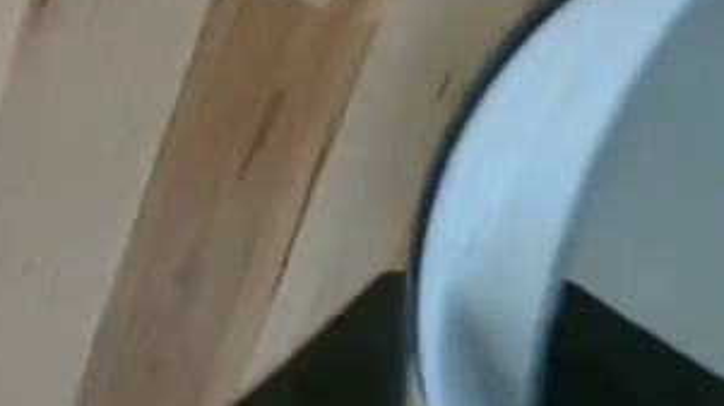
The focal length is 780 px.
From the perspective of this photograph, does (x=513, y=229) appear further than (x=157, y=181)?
No

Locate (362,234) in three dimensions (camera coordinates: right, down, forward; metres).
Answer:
(0.000, 0.009, 0.224)

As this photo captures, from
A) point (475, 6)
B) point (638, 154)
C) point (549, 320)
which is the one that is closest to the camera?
point (549, 320)

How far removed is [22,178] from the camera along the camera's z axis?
0.219 meters

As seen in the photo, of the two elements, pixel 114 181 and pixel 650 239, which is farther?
pixel 114 181

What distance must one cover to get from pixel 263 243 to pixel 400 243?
39 mm

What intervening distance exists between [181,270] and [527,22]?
119 millimetres

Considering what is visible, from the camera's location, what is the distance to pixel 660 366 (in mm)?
76

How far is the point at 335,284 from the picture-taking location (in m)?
0.228

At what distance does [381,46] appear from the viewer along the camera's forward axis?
210 millimetres

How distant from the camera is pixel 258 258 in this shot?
0.225 meters

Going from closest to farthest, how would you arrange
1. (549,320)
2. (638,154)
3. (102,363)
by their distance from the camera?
(549,320)
(638,154)
(102,363)

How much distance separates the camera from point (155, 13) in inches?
8.19

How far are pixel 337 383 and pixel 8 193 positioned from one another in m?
0.176

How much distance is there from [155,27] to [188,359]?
9.6cm

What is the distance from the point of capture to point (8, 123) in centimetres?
21.5

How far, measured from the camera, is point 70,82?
213 mm

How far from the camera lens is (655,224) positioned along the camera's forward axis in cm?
16.1

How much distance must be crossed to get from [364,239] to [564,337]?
5.40 inches

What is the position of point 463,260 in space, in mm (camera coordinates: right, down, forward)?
(15, 8, 115)

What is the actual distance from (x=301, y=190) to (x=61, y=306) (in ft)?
0.252

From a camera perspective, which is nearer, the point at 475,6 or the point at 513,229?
the point at 513,229

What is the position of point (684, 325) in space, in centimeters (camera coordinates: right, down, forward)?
(7.1, 2.7, 16.8)
